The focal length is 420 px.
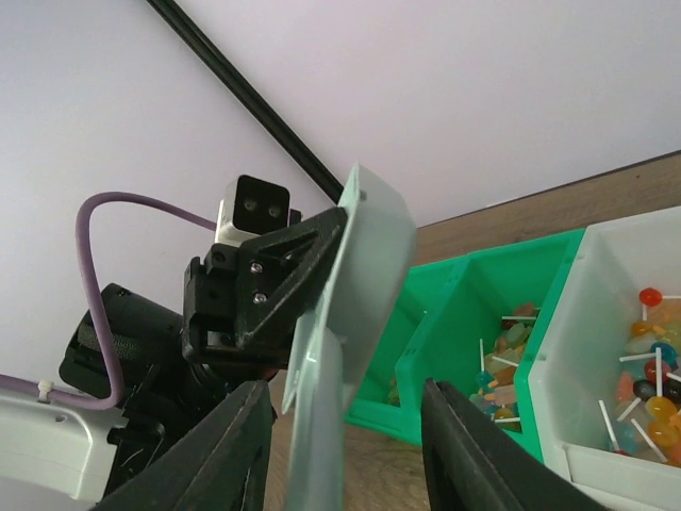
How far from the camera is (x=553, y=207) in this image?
52.2 cm

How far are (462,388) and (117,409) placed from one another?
0.913 feet

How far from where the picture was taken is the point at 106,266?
2.270 feet

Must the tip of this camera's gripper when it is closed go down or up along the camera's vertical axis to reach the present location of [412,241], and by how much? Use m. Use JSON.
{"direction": "up", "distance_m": 0.039}

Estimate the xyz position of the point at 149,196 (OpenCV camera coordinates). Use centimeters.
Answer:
(-33.9, -10.6, 74.1)

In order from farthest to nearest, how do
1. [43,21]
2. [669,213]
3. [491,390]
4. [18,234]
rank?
[43,21]
[18,234]
[491,390]
[669,213]

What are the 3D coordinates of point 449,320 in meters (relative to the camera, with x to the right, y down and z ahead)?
(0.101, 0.060, 0.378)

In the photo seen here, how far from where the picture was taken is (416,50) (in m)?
0.564

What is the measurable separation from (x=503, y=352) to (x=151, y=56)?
0.793 meters

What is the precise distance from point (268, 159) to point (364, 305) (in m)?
0.783

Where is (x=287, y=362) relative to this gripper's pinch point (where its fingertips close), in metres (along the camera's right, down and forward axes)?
(-0.031, 0.028, 0.145)

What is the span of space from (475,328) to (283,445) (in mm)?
323

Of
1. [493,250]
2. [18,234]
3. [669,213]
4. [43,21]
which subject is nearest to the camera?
[669,213]

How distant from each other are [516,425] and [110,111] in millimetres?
782

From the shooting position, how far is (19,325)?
625 millimetres

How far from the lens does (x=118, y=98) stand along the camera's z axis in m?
0.738

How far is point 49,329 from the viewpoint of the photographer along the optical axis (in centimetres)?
64.2

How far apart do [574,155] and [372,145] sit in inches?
13.16

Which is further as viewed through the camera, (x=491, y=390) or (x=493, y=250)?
(x=493, y=250)

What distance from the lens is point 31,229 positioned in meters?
0.648

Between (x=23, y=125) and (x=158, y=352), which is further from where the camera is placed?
(x=23, y=125)

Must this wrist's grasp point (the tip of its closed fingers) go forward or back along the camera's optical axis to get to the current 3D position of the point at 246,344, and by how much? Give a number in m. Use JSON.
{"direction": "forward", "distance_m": 0.124}

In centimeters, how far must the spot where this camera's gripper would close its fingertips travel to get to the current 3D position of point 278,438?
54.4

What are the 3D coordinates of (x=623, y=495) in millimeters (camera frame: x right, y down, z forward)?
(145, 123, 210)

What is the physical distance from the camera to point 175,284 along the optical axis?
0.740 m

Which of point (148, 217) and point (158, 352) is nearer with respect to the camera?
point (158, 352)

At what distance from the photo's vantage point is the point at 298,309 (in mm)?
216
